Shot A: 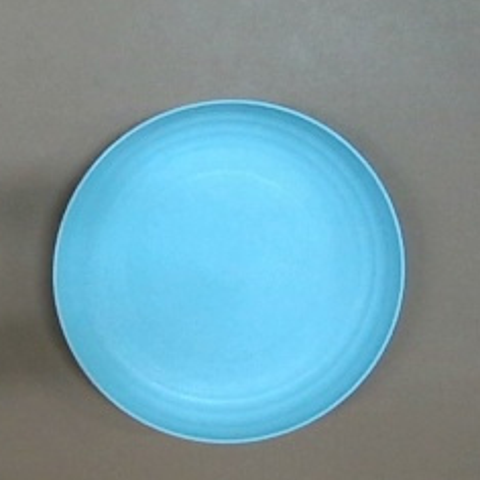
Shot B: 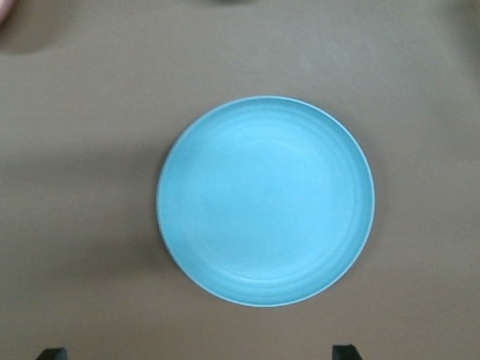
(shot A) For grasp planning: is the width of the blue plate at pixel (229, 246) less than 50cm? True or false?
True.

